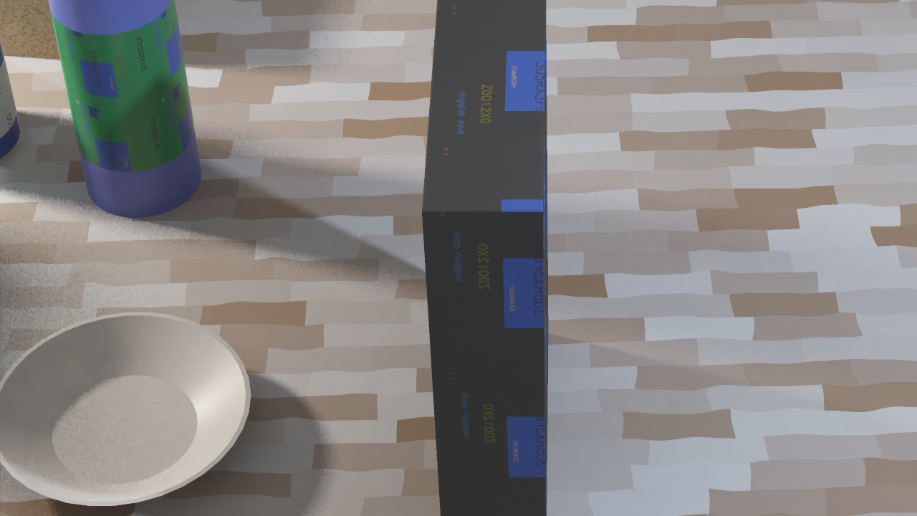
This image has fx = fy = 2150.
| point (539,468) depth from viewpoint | 1.11 m. |
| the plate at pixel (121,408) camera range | 1.27 m. |
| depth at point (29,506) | 1.22 m. |
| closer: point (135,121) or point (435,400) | Point (435,400). |
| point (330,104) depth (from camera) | 1.48 m. |
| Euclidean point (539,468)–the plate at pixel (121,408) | 0.29 m. |
